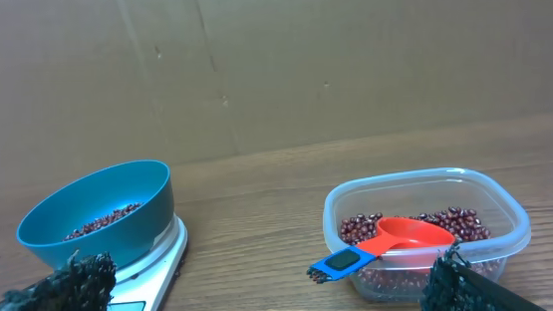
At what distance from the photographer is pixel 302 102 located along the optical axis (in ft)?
1.970

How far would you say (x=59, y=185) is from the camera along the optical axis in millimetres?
711

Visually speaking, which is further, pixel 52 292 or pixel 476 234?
pixel 476 234

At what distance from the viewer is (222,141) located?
652 mm

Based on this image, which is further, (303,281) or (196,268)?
(196,268)

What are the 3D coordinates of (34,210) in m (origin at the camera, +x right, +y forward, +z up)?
(-0.284, 0.373, -0.065)

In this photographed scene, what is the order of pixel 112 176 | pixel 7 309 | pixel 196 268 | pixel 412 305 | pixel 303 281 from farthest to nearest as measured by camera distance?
pixel 112 176 → pixel 196 268 → pixel 303 281 → pixel 412 305 → pixel 7 309

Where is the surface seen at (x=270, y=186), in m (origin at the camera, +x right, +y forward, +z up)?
(-0.010, 0.518, -0.050)

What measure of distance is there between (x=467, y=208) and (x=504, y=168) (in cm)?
16.7

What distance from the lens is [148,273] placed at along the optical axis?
0.352 meters

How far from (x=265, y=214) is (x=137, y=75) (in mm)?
381

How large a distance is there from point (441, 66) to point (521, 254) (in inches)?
13.61

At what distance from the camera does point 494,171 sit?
0.433 m

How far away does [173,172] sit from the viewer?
2.114 ft

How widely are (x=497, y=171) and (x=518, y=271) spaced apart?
18.0cm

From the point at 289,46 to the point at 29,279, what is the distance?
518 millimetres

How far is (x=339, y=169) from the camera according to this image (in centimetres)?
52.3

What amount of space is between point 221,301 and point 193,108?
1.309 feet

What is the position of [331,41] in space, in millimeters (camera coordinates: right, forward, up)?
(93, 549, 194)

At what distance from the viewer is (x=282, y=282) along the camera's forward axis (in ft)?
1.100

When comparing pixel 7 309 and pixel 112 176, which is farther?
pixel 112 176

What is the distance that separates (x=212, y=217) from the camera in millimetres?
474

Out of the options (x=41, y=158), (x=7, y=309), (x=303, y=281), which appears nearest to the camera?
(x=7, y=309)
